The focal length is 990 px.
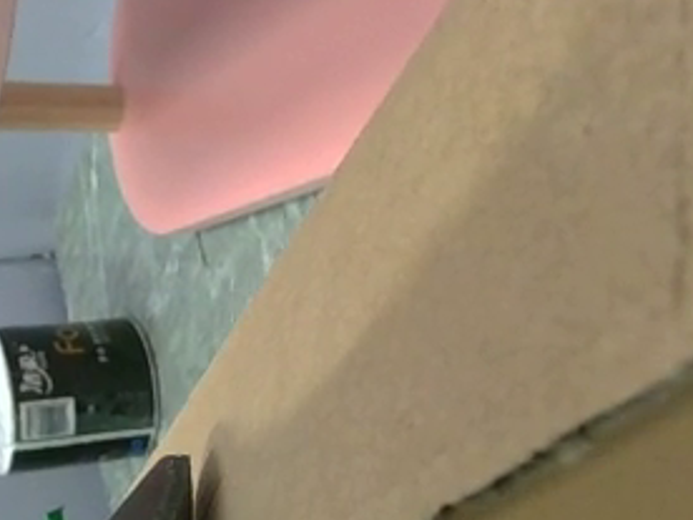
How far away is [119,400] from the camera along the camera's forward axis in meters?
0.650

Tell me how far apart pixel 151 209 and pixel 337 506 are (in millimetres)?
519

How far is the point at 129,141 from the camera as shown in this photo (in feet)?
2.023

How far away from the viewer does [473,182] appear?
0.284 feet

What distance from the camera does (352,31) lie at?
0.399 metres

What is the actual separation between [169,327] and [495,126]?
1.899 ft

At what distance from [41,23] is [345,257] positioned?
0.645 metres

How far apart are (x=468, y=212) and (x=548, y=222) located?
1.5 centimetres

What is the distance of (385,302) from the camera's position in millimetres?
94

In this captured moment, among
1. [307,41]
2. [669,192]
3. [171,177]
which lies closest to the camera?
[669,192]

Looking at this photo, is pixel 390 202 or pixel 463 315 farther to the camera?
pixel 390 202

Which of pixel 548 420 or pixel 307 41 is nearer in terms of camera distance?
pixel 548 420

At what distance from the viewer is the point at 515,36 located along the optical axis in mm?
92

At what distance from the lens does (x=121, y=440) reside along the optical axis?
66.0cm

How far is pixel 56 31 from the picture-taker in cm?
71.0

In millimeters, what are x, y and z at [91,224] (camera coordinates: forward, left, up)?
(785, 205, 28)

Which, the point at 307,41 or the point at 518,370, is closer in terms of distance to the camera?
the point at 518,370

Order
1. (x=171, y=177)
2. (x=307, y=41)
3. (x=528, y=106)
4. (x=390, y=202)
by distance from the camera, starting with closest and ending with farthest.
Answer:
(x=528, y=106), (x=390, y=202), (x=307, y=41), (x=171, y=177)

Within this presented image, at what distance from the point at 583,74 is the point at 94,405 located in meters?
0.604

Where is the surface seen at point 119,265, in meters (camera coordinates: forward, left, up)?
(0.726, 0.169, -0.004)

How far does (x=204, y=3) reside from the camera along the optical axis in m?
0.517

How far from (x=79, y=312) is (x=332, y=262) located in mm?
738

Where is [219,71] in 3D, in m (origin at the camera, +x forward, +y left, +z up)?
(0.503, 0.064, 0.094)
